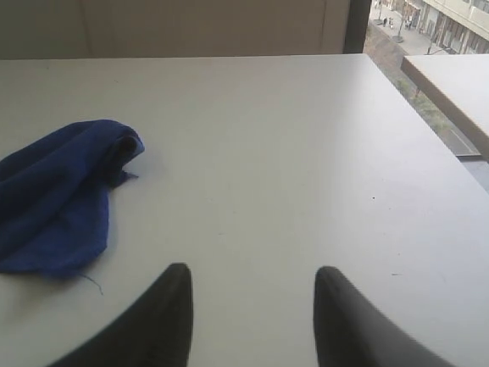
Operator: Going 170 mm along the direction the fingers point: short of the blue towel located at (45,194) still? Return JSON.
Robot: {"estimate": true}
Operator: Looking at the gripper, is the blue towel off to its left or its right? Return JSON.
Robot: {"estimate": "left"}
